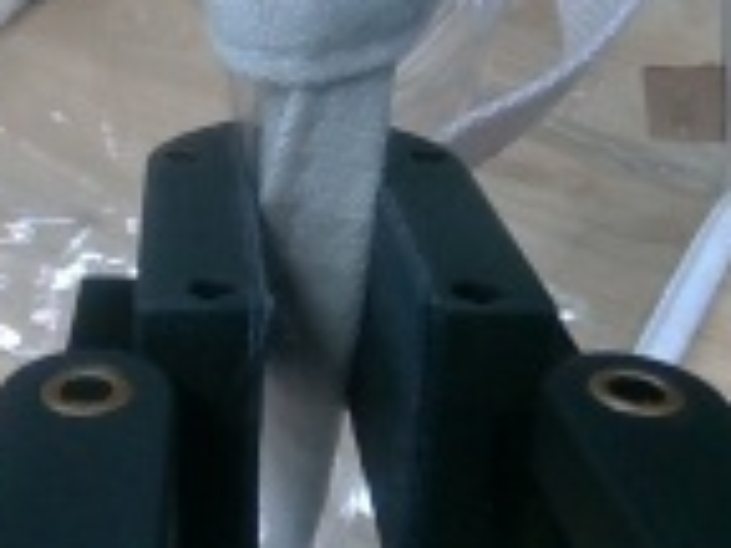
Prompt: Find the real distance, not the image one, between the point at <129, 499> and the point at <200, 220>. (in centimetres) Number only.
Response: 3.1

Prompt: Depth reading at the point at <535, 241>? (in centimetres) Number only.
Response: 32.0

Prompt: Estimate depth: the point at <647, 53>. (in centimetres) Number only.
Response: 36.3

